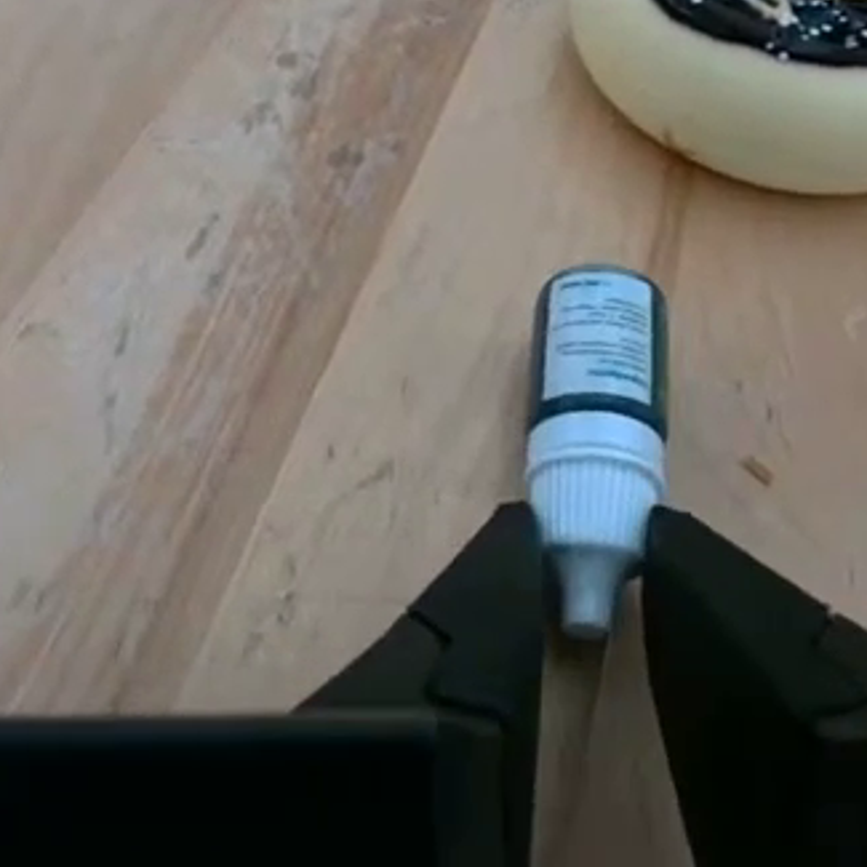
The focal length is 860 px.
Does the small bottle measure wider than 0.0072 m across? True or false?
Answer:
true
